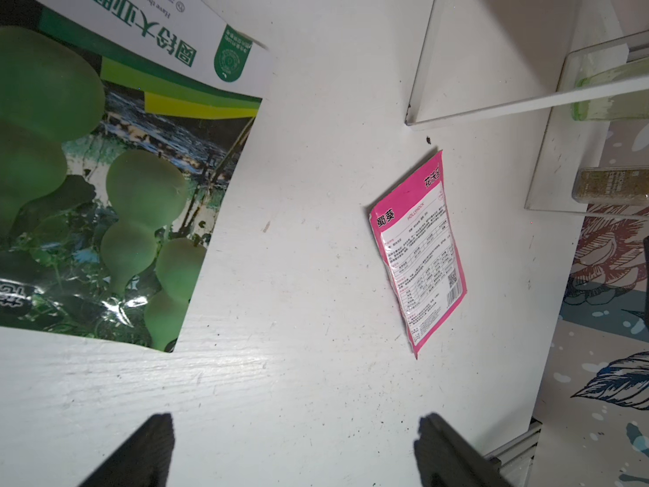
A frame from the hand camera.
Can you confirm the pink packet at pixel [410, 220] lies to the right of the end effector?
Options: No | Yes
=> Yes
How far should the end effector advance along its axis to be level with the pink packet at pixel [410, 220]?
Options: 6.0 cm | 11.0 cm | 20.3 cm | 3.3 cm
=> 20.3 cm
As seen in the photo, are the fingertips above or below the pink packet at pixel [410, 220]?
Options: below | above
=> below
